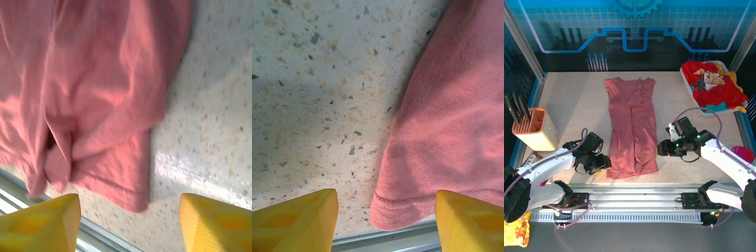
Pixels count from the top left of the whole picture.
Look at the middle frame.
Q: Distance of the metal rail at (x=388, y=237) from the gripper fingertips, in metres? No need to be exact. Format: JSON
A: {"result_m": 0.08}
